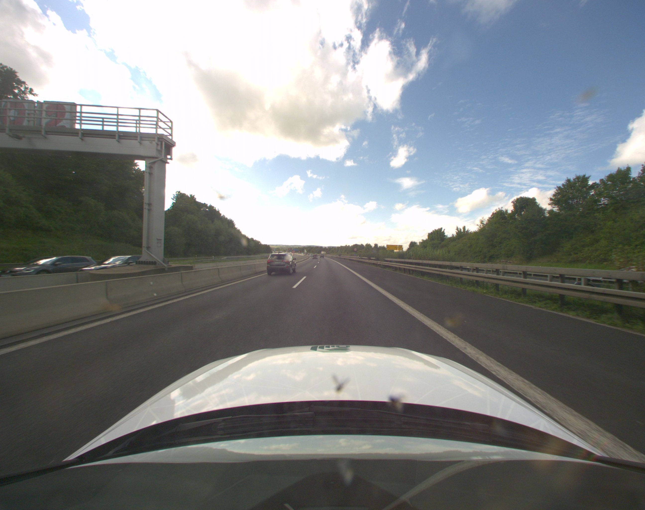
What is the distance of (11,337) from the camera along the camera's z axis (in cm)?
474

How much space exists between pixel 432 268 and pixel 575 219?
3308 centimetres

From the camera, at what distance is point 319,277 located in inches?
663

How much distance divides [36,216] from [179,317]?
172ft

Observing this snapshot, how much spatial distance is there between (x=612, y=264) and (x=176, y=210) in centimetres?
8837

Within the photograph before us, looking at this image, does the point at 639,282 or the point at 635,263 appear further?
the point at 635,263

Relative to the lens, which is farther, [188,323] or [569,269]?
[569,269]

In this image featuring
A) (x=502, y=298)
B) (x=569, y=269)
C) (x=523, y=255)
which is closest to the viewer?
(x=569, y=269)

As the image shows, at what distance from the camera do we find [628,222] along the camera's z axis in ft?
79.8

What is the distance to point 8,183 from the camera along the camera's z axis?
3554cm

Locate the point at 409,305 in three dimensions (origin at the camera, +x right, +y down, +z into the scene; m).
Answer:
(2.49, 1.54, 7.26)

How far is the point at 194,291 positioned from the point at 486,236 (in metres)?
52.5

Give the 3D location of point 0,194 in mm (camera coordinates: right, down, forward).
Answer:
(-46132, -8249, 34071)

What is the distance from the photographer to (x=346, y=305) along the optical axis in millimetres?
7306

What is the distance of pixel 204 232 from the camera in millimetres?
74637

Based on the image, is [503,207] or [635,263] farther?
[503,207]

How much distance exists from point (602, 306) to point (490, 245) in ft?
159

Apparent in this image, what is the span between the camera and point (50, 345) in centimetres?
417

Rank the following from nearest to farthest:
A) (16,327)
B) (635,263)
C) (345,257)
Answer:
(16,327) < (635,263) < (345,257)

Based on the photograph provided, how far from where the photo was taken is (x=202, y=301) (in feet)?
26.4

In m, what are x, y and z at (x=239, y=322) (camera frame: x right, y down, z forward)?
(-2.02, 1.57, 5.55)

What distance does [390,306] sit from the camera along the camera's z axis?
7040mm

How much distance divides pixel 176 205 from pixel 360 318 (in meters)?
84.0
